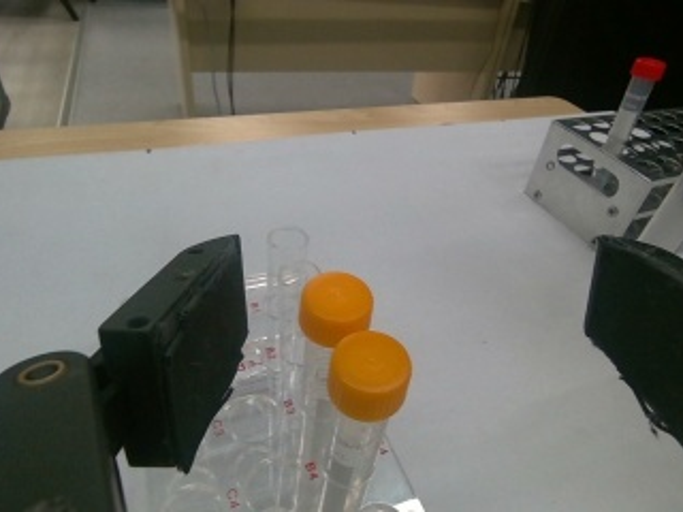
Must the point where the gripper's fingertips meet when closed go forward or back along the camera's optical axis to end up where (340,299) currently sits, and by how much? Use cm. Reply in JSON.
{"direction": "forward", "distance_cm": 2.1}

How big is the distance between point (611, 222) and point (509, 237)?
7.8 centimetres

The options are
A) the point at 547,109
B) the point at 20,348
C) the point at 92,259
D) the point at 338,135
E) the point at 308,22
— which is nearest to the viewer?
the point at 20,348

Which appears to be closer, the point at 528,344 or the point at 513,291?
the point at 528,344

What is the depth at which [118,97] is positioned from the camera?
209.6cm

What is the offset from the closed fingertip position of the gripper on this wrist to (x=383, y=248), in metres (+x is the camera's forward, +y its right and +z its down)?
(0.233, 0.015, -0.008)

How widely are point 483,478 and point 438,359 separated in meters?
0.071

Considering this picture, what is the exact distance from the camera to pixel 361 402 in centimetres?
11.1

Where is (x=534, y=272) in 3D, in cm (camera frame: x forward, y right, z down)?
(34.0, 14.6, 1.2)

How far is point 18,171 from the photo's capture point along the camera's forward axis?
0.374 meters

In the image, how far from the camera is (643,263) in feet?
0.264

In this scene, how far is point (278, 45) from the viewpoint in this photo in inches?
59.58

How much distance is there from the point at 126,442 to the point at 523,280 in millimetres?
311

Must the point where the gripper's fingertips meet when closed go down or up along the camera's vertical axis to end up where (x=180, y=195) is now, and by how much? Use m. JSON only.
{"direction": "up", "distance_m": 0.050}

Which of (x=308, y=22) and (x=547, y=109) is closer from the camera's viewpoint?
(x=547, y=109)

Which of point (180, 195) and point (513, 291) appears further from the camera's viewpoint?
point (180, 195)

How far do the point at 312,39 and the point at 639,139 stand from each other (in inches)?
53.86

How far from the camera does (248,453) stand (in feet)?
0.486

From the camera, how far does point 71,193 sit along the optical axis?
0.360 metres

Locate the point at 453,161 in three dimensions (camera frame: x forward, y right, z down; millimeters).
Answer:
(462, 114, -96)

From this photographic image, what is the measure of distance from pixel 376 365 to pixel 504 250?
272 mm

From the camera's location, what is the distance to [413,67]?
170.7 centimetres

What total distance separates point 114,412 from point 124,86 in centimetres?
247.8

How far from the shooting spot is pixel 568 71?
1.394 metres

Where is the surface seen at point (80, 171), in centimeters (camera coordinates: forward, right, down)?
(38.3, -20.9, -6.8)

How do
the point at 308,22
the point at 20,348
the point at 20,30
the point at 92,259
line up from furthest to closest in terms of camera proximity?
the point at 20,30
the point at 308,22
the point at 92,259
the point at 20,348

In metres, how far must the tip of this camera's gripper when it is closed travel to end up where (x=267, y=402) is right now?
0.082
